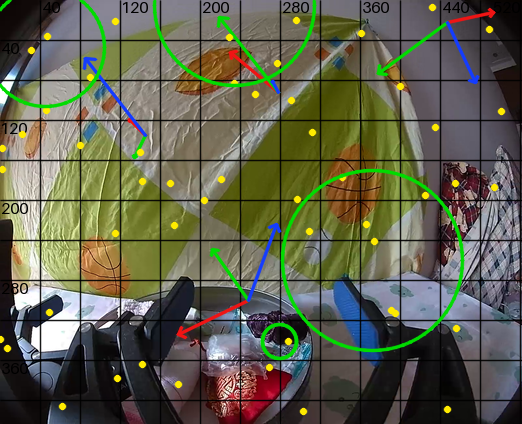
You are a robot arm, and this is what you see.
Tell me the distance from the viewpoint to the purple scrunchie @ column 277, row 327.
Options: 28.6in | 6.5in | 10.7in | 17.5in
6.5in
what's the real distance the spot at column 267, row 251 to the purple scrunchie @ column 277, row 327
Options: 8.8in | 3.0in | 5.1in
8.8in
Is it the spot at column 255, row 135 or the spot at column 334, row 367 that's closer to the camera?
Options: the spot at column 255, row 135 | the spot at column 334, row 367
the spot at column 334, row 367
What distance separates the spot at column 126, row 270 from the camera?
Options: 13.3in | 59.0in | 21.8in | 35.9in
13.3in
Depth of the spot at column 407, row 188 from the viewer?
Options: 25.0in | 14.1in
14.1in
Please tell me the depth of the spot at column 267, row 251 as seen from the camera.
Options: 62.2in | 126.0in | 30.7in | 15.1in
15.1in
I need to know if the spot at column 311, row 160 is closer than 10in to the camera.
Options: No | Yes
No
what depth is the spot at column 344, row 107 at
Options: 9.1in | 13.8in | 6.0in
13.8in
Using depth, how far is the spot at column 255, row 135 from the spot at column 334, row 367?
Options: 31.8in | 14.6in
14.6in
